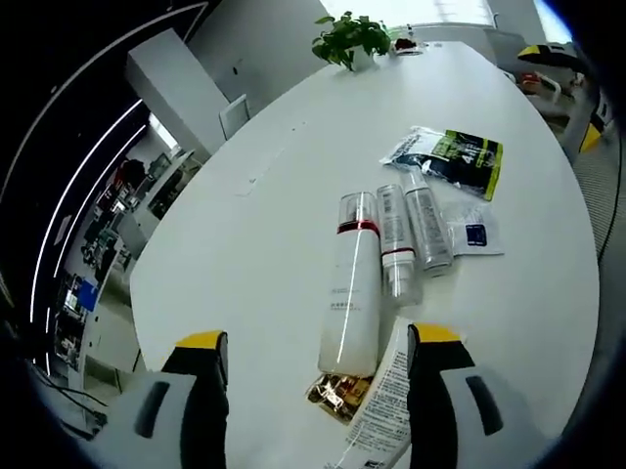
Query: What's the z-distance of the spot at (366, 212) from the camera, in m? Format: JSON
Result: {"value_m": 0.189}
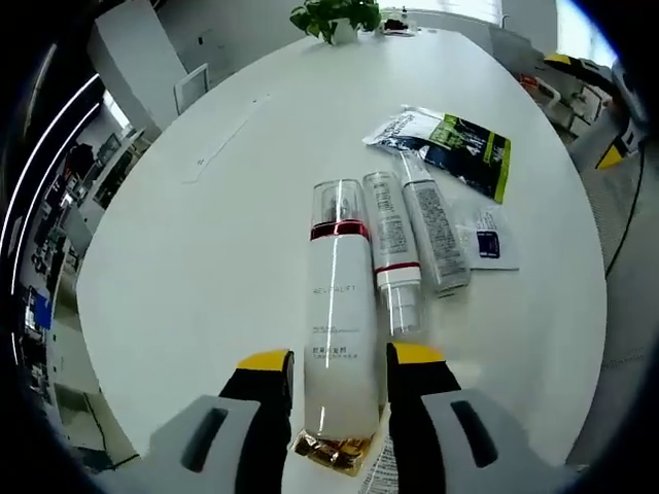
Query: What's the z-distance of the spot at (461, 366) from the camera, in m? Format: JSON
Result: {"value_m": 0.110}
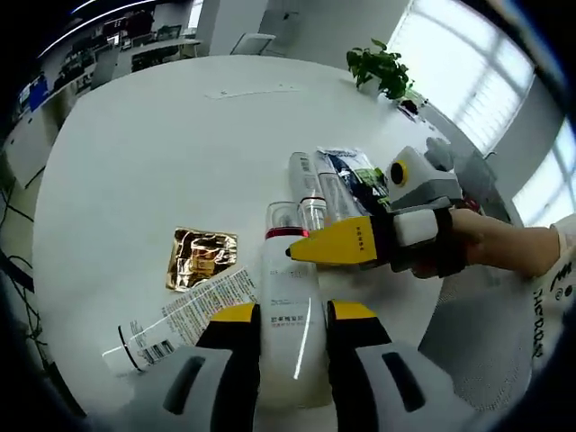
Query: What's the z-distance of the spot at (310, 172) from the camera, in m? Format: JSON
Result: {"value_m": 0.228}
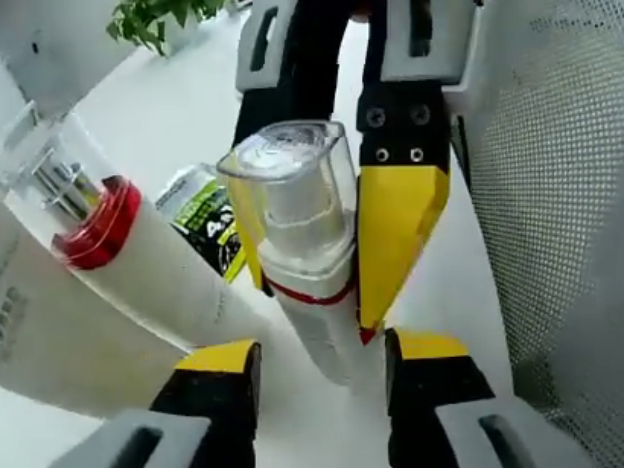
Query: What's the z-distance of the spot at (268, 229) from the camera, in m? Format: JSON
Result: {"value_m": 0.084}
